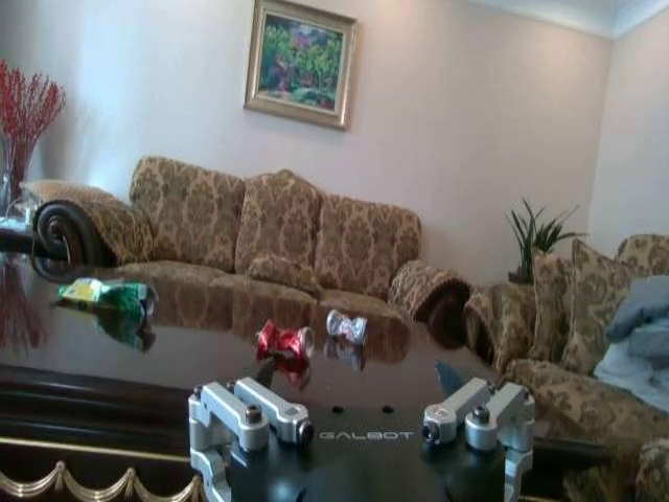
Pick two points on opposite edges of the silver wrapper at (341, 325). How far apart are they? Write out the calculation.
Physical size ≈ 11.5 cm
Endpoints: (326, 321), (365, 332)
Size in pixels = sqrt((365 - 326)^2 + (332 - 321)^2) = 41 px
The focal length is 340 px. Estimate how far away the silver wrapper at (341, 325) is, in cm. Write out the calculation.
Distance = focal length * physical size / size in pixels = 340 * 11.5 / 41 = 95.4 cm
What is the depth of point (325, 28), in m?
2.662
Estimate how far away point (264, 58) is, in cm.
262.3
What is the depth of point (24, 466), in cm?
56.9
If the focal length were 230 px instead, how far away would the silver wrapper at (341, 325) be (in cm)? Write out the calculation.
Distance = focal length * physical size / size in pixels = 230 * 11.5 / 41 = 64.5 cm
